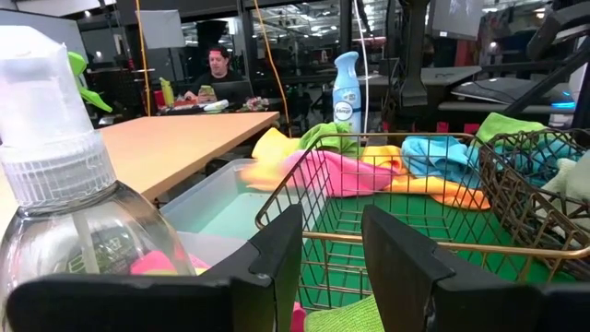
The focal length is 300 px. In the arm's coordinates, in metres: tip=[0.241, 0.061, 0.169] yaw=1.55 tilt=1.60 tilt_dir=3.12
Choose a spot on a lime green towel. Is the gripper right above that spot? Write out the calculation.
Lime green towel: at (355, 317)
Spot straight below the gripper: below the picture
Gap right in the picture ≈ 0.024 m
Gap up in the picture ≈ 0.065 m
Picture right, in the arm's axes = (cos(yaw), sin(yaw)) = (cos(1.55), sin(1.55)) = (0.021, 1.000)
Picture up, in the arm's axes = (-sin(yaw), cos(yaw)) = (-1.000, 0.021)
Move = gap right × picture right + gap up × picture up = 0.024 × (0.021, 1.000) + 0.065 × (-1.000, 0.021) = (-0.064, 0.025) m
Target = tip + move = (0.241, 0.061) + (-0.064, 0.025) = (0.177, 0.086) m
Distance to move = √((-0.064)² + 0.025²) = 0.069 m
Lined up (within 0.02 m)? 0.069 ≥ 0.02, so no
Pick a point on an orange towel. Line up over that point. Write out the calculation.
Orange towel: at (454, 195)
Spot straight below the gripper: below the picture
Gap right in the picture ≈ 0.233 m
Gap up in the picture ≈ 0.344 m
Picture right, in the arm's axes = (cos(yaw), sin(yaw)) = (cos(1.55), sin(1.55)) = (0.021, 1.000)
Picture up, in the arm's axes = (-sin(yaw), cos(yaw)) = (-1.000, 0.021)
Move = gap right × picture right + gap up × picture up = 0.233 × (0.021, 1.000) + 0.344 × (-1.000, 0.021) = (-0.339, 0.240) m
Target = tip + move = (0.241, 0.061) + (-0.339, 0.240) = (-0.098, 0.301) m
Distance to move = √((-0.339)² + 0.240²) = 0.415 m
Lined up already (within 0.02 m)? 0.415 ≥ 0.02, so no
